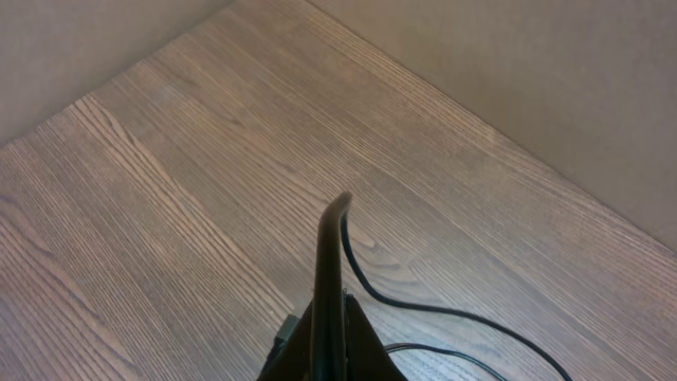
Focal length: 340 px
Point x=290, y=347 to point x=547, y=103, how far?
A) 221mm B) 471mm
B) 471mm
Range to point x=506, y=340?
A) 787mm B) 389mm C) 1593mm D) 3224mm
B) 389mm
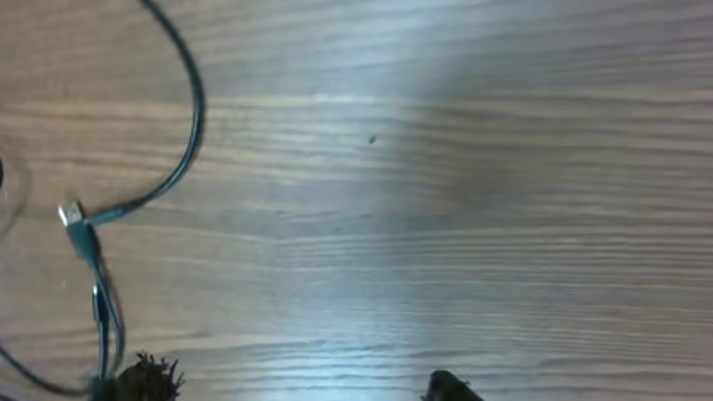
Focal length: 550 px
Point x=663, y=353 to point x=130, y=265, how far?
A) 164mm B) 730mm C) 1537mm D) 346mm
D) 346mm
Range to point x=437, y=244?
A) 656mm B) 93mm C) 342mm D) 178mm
C) 342mm
